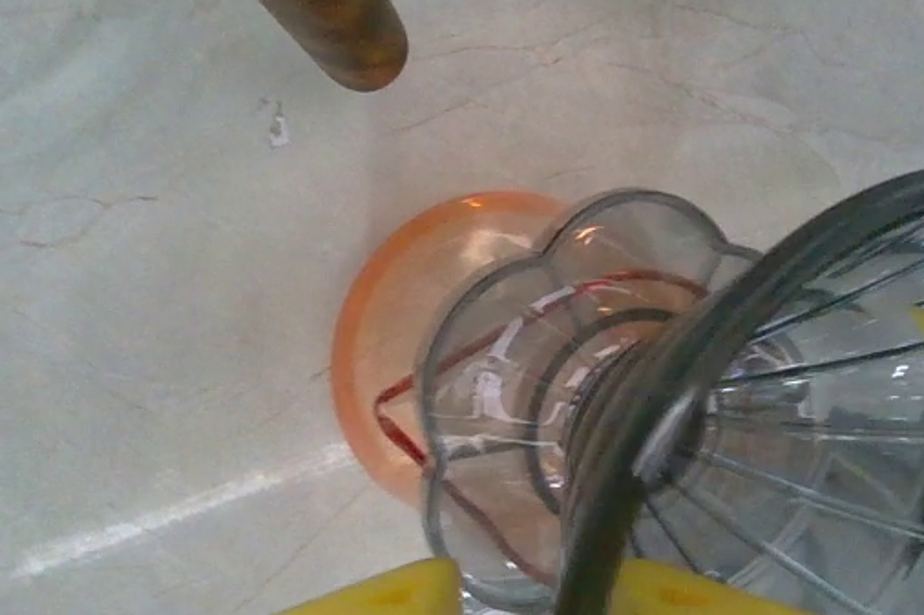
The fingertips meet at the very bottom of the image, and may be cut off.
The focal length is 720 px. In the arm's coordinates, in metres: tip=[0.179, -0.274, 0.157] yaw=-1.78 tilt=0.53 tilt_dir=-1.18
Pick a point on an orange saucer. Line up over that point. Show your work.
Orange saucer: at (386, 360)
Spot straight below the gripper: (330, 376)
Gap right in the picture: about 0.017 m
Gap up in the picture: about 0.004 m
Picture right, in the arm's axes = (cos(yaw), sin(yaw)) = (cos(-1.78), sin(-1.78)) = (-0.208, -0.978)
Picture up, in the arm's axes = (-sin(yaw), cos(yaw)) = (0.978, -0.208)
Move = gap right * picture right + gap up * picture up = 0.017 * (-0.208, -0.978) + 0.004 * (0.978, -0.208) = (0.000, -0.017) m
Target = tip + move = (0.179, -0.274) + (0.000, -0.017) = (0.179, -0.291) m
Length of the move = sqrt(0.000^2 + (-0.017)^2) = 0.017 m
Lined up before moving (within 0.02 m)? 0.017 < 0.02, so yes
